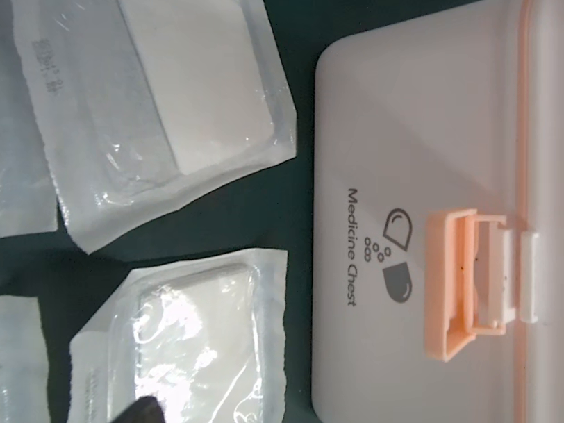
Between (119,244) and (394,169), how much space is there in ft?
0.382

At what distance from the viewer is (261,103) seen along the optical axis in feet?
0.775

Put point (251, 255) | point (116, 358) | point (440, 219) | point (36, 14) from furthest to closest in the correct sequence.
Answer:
point (251, 255) → point (116, 358) → point (36, 14) → point (440, 219)

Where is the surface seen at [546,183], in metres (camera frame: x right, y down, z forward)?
(0.095, -0.009, 0.152)

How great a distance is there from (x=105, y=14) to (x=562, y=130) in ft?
0.578

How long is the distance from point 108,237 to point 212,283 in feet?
0.158

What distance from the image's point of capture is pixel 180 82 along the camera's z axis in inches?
8.35

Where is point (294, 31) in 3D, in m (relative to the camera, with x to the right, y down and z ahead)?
(0.008, -0.090, 0.247)

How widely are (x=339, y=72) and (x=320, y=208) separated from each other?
69 mm

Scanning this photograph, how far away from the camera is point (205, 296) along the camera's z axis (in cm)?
22.7

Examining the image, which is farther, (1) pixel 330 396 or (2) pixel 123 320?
(1) pixel 330 396

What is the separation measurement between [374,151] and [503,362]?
0.343 ft

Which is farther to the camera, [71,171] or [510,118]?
[71,171]

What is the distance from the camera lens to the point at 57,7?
184 mm

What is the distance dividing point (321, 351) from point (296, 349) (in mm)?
19

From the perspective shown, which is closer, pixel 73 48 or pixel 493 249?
pixel 493 249

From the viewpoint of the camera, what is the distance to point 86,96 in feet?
0.628

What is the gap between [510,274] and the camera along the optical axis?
156 mm

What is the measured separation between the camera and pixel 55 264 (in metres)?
0.195

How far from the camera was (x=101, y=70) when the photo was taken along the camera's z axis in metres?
0.194

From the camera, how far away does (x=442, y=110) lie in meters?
0.188

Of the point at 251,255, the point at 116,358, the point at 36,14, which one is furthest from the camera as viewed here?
the point at 251,255

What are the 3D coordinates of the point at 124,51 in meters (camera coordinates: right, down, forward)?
(-0.059, -0.060, 0.198)
